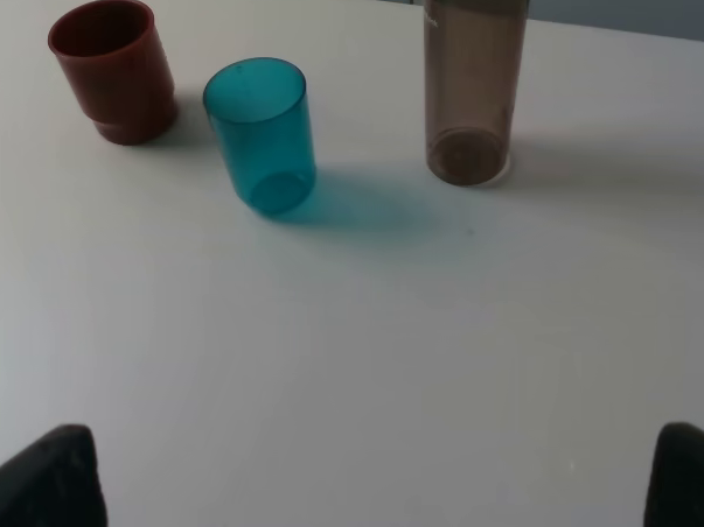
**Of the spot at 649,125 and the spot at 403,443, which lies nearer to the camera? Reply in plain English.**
Should be the spot at 403,443.

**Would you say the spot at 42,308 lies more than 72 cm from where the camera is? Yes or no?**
No.

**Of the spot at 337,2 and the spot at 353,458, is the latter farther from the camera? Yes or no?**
No.

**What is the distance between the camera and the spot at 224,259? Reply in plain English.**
I'd estimate 47.3 cm.

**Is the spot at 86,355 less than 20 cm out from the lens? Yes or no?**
No.

